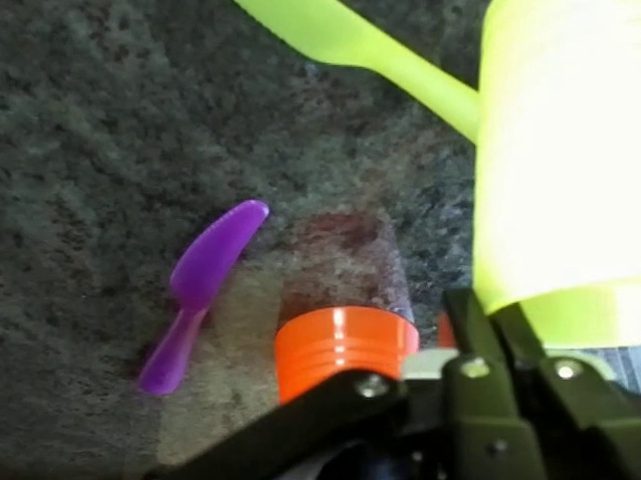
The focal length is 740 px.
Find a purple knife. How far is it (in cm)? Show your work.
Pixel: (204, 275)
Opposite edges: (170, 279), (212, 301)
Span in the image = √((212 - 170)² + (301 - 279)²) = 47 px
Real span ≈ 2.3 cm
Distance = focal length × real span / span in the image = 740 × 2.3 / 47 = 36.2 cm
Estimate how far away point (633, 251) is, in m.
0.135
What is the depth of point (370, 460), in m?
0.119
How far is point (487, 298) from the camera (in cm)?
15.7
